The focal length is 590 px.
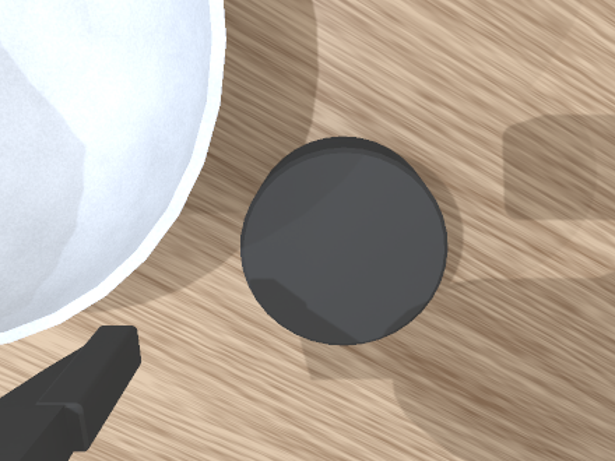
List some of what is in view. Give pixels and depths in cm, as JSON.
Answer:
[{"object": "bowl", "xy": [46, 104], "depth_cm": 18.2}, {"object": "cylinder", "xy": [343, 242], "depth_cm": 16.5}]

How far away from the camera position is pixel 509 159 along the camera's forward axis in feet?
0.604

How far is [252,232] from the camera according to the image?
16.5cm

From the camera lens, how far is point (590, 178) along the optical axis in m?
0.185

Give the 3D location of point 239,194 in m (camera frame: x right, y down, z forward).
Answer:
(-0.022, -0.011, 0.191)

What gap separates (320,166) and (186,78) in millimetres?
42

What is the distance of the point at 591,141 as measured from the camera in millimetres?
181

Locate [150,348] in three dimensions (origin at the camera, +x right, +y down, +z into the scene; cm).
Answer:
(-5.4, 4.1, 20.8)

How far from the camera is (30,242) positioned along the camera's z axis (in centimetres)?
17.6

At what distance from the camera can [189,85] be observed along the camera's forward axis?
15.6cm

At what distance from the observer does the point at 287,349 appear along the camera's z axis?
0.206 metres

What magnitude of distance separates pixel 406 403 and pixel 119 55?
0.149m

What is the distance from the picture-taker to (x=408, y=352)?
0.670ft

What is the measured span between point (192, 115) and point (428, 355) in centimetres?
11.5
